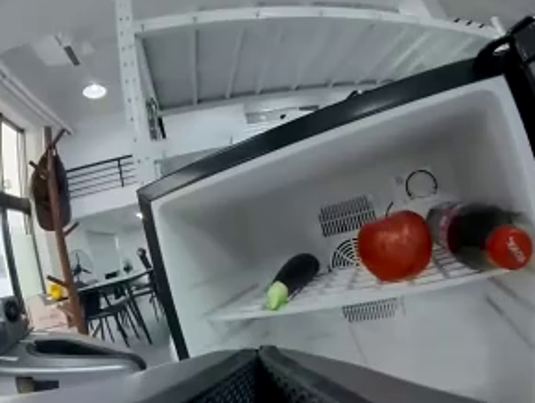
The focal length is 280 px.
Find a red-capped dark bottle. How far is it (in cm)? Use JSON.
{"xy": [476, 233], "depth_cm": 18.9}
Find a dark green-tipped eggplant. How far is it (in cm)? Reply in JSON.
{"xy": [292, 281], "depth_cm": 34.2}
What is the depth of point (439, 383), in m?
0.361
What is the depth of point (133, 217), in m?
5.863
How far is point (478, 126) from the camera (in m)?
0.219
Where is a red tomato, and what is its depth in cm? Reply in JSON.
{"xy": [393, 246], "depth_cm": 25.6}
